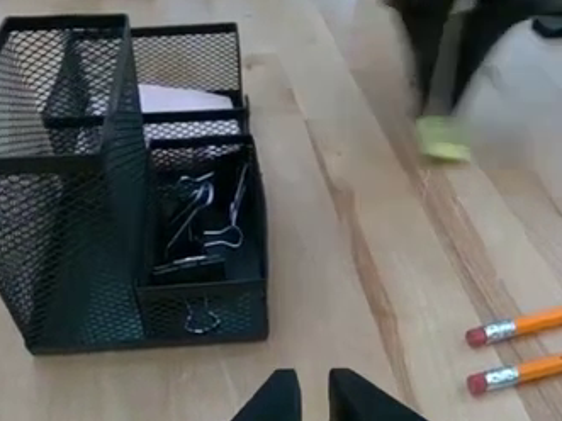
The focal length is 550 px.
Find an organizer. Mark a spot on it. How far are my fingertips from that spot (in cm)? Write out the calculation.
Where the fingertips would meet: pixel (308, 387), depth: about 11.0 cm
Organizer: pixel (118, 182), depth: about 19.4 cm
Forward = object depth - fingertip depth = 19.4 - 11.0 = 8.4 cm
Right of the fingertips: about -5.9 cm
Down from the fingertips: about -5.7 cm
Total distance = sqrt(forward^2 + right^2 + down^2) = sqrt(8.4^2 + (-5.9)^2 + (-5.7)^2) = 11.7 cm
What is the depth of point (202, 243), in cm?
26.7
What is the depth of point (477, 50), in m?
0.324
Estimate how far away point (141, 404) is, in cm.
22.5
